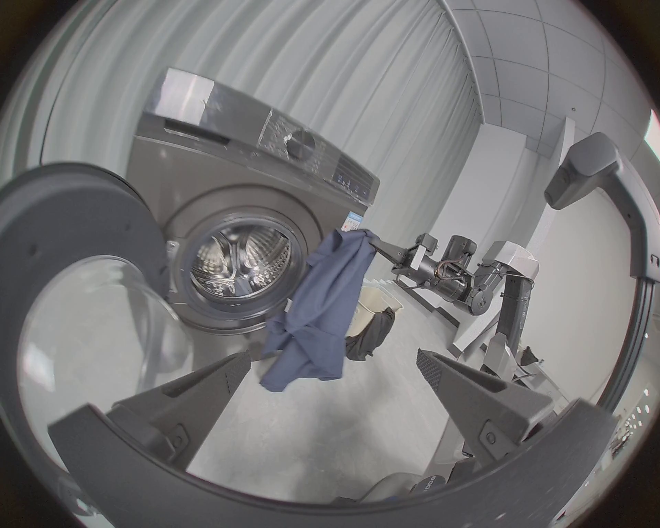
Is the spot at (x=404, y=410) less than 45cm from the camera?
No
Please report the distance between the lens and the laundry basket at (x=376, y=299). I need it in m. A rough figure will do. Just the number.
1.19
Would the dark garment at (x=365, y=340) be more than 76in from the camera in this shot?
No
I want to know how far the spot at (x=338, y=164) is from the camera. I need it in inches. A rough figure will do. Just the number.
16
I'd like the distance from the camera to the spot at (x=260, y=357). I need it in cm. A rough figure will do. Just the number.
68
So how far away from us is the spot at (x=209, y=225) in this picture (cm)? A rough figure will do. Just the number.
32
